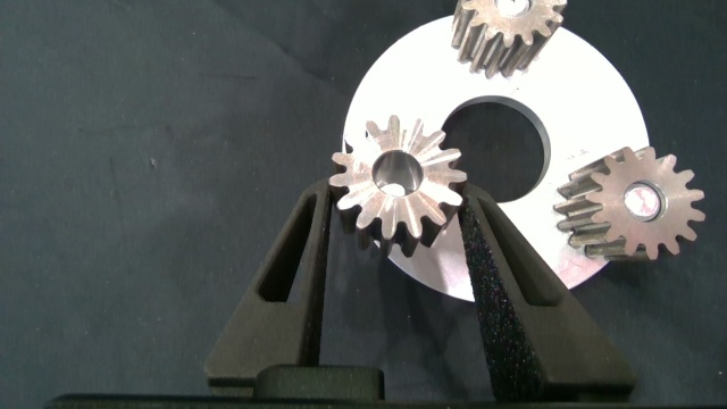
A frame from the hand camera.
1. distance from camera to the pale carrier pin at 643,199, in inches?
~5.3 inches
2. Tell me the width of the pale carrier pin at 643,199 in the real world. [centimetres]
~1.3 centimetres
